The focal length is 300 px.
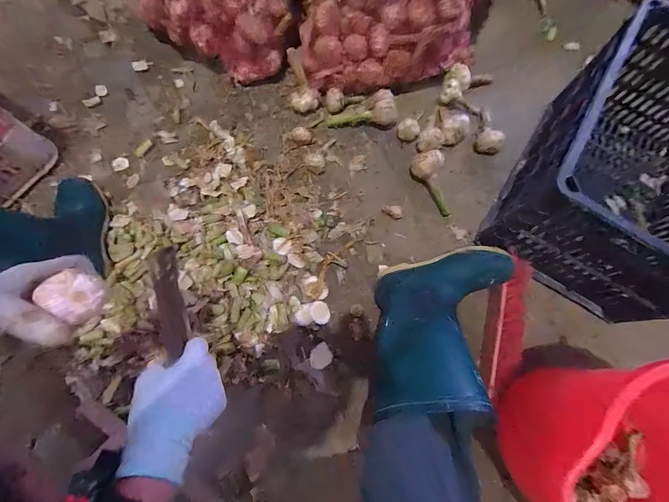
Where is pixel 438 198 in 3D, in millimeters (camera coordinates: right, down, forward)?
(205, -103, 593)

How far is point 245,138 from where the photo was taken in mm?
647

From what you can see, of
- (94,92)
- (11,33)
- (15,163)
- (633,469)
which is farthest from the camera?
(11,33)

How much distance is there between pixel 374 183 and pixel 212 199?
12.89 inches

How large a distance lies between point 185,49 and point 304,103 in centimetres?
31.9

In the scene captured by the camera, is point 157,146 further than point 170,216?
Yes

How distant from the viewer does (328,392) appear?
530 millimetres

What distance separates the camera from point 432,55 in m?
0.60

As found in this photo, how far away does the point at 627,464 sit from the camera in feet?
1.45

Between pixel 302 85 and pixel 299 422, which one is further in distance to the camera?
pixel 302 85

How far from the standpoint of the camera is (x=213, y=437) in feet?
1.66

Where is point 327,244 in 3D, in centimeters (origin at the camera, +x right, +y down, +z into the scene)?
(-1.4, -1.3, 58.9)

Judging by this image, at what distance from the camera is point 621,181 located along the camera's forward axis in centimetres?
62.3

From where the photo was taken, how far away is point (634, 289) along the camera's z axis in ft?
1.50

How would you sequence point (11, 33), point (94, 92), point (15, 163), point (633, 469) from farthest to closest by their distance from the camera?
point (11, 33) > point (94, 92) > point (15, 163) > point (633, 469)

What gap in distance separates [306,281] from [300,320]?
0.240ft

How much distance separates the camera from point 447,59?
0.64 meters

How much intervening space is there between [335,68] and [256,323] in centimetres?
52.3

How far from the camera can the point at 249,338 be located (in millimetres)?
529

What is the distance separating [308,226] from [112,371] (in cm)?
41.8

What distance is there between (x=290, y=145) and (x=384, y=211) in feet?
0.80

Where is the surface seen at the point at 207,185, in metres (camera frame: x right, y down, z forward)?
(-0.254, -0.130, 0.602)

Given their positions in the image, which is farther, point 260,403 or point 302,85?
point 302,85
